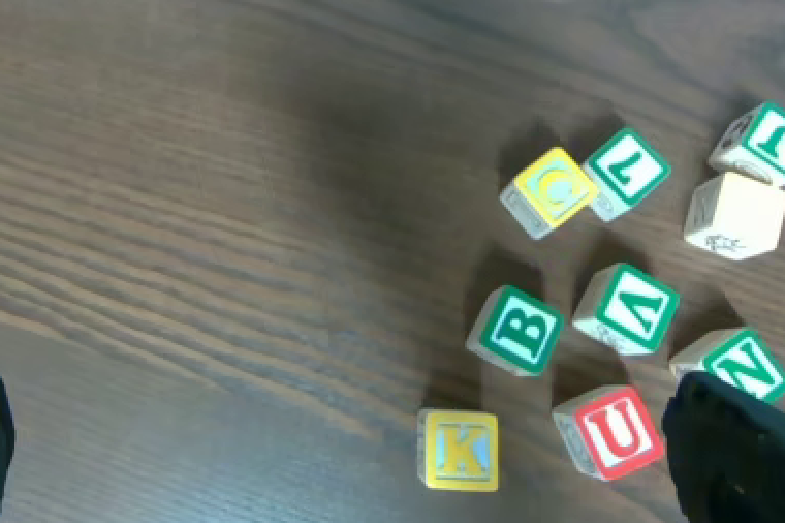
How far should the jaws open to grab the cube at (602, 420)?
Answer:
38 millimeters
